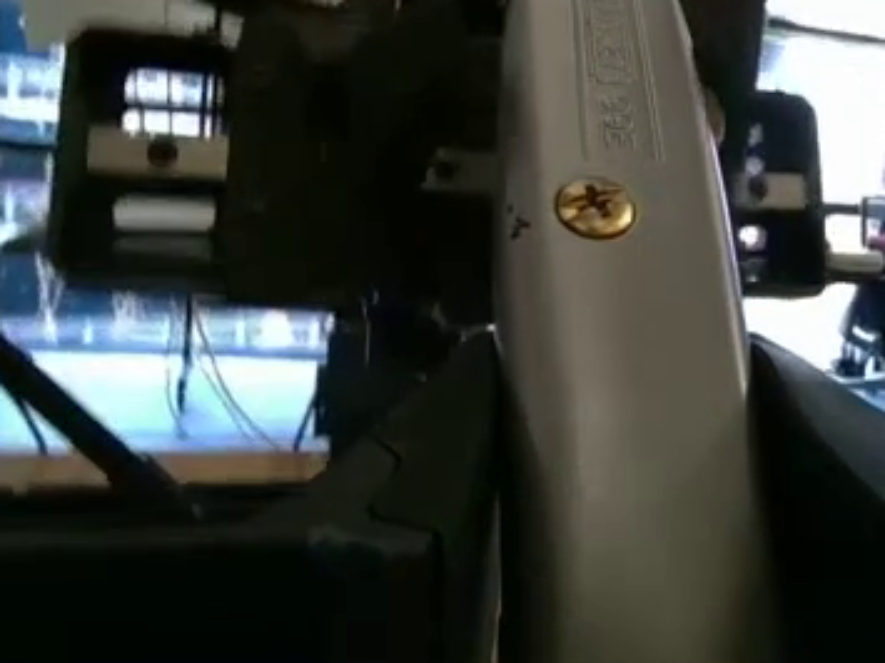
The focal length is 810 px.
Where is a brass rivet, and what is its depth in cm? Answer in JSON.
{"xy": [594, 210], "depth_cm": 9.9}
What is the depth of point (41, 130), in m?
3.001
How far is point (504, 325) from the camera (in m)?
0.096
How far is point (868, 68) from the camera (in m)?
3.596
